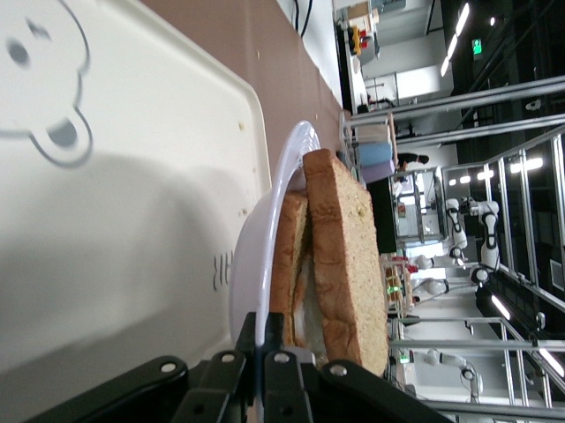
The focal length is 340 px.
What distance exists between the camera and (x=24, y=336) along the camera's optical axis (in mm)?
148

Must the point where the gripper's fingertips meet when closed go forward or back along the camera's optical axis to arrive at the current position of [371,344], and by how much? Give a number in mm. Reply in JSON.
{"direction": "forward", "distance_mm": 42}

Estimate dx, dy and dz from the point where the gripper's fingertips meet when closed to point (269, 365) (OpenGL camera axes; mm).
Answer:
(5, 12, 50)

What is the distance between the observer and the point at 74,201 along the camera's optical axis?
0.584 feet

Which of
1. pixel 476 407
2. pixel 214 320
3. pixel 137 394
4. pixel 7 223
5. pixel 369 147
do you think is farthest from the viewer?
pixel 476 407

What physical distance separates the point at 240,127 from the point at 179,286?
205mm

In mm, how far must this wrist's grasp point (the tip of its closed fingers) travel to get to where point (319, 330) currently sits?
56

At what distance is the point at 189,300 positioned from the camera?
26.3 centimetres

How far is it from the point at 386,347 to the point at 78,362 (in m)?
0.190

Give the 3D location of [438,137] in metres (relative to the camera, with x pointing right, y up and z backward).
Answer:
(0.799, 0.410, -1.780)

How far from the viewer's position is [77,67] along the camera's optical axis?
0.620 feet

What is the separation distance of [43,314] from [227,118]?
25.5 cm

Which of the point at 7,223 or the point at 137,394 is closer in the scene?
the point at 137,394

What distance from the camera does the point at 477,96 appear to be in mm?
1175

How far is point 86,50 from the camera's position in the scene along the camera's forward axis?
0.196 metres

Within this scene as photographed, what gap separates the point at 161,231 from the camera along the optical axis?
24.0 centimetres

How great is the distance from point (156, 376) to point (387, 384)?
2.79 inches

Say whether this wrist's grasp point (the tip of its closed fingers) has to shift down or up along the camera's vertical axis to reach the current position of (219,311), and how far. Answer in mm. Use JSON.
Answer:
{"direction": "down", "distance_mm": 23}

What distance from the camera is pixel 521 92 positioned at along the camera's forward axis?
3.732 ft

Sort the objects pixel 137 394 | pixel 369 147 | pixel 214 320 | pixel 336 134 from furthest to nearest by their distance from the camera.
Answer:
pixel 369 147 > pixel 336 134 > pixel 214 320 > pixel 137 394

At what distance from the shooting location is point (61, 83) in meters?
0.178

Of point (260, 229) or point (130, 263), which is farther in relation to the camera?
point (130, 263)

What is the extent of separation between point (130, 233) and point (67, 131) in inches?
2.65

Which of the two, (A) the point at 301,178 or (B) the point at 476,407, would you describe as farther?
(B) the point at 476,407

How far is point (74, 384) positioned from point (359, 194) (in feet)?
0.673

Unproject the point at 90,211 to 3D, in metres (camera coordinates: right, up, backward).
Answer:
(-0.107, 0.002, -0.187)

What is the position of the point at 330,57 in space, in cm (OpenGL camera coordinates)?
(15.1, 52.7, -113.8)
